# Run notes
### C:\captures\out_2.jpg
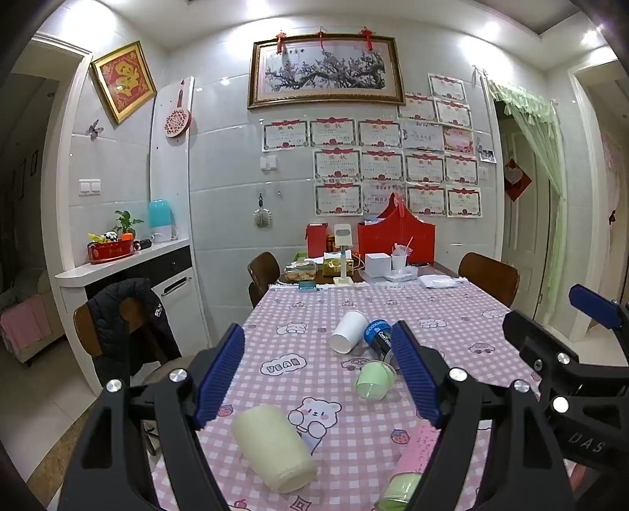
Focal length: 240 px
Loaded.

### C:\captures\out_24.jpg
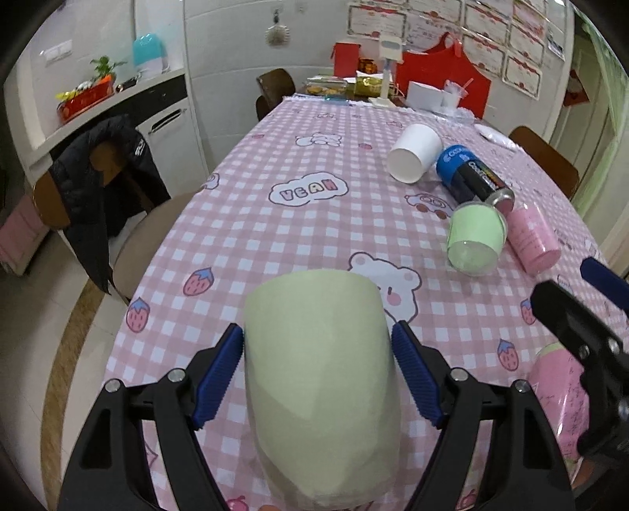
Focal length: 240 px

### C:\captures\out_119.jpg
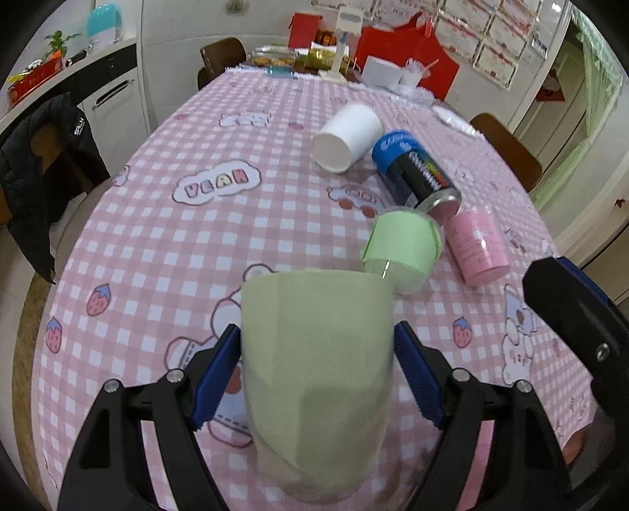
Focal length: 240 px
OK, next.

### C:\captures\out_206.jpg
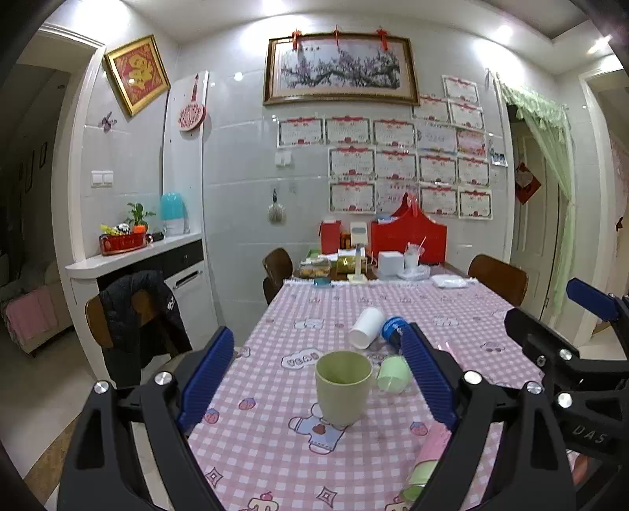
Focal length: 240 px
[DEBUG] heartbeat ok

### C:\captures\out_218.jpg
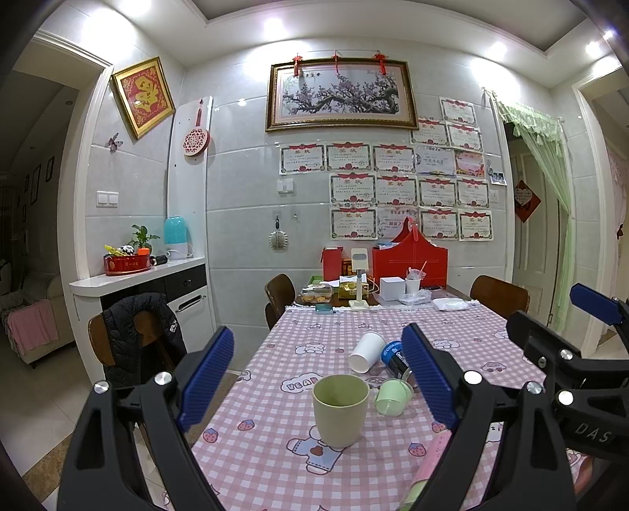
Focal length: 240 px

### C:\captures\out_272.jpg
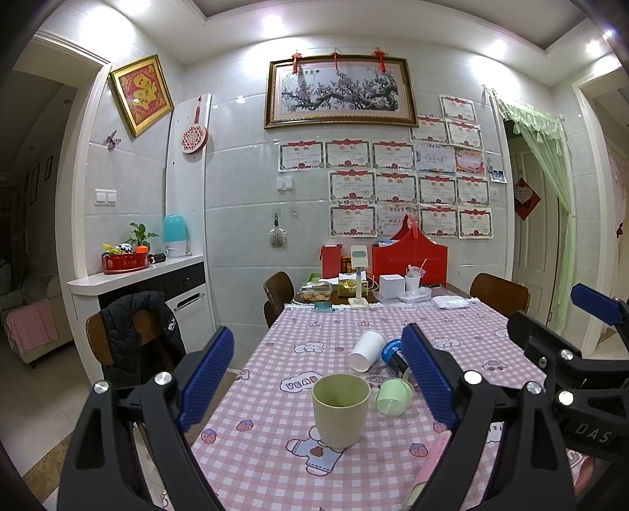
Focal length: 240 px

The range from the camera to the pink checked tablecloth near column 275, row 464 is 25.3cm.
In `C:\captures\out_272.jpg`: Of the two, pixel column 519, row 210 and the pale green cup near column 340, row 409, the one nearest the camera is the pale green cup near column 340, row 409.
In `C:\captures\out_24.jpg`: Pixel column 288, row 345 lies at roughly 9.4cm from the camera.
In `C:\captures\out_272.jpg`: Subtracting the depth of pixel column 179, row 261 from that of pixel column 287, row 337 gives -56.7cm.
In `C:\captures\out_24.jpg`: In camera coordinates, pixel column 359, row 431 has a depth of 7.9cm.
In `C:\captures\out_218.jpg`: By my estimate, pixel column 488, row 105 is 118.0cm from the camera.
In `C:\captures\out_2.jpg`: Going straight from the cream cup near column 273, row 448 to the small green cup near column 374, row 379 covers 19.7cm.
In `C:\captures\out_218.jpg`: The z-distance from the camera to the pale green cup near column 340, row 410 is 26.7cm.
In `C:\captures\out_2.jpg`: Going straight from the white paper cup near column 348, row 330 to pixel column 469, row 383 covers 45.4cm.
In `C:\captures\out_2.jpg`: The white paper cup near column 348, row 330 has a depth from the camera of 50.6cm.
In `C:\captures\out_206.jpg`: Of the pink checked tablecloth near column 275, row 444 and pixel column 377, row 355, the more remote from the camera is pixel column 377, row 355.
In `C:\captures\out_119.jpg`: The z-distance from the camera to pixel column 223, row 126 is 29.4cm.
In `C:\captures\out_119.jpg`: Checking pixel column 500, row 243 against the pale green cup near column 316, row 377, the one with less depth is the pale green cup near column 316, row 377.
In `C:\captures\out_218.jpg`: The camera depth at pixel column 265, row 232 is 148.3cm.
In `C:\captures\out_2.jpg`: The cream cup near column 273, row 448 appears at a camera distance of 21.1cm.
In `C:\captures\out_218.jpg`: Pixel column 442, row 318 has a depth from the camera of 77.5cm.
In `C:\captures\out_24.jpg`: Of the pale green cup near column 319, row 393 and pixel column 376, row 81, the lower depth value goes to the pale green cup near column 319, row 393.
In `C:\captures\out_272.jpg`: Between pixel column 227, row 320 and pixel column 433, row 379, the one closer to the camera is pixel column 433, row 379.
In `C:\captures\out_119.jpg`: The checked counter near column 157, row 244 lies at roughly 18.0cm from the camera.
